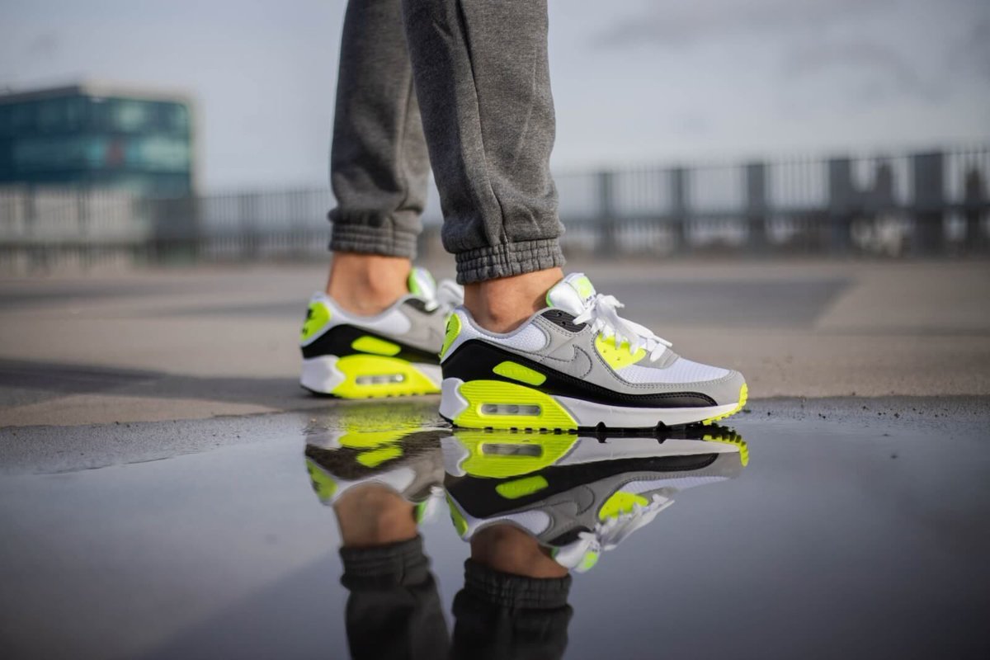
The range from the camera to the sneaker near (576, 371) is 137.1 cm.
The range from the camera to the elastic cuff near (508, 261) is 138.4 cm.
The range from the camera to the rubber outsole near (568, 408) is 137.7 cm.
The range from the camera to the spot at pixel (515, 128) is 138.3 cm.
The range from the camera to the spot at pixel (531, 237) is 138.7 cm.
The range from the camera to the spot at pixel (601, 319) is 139.6 cm.
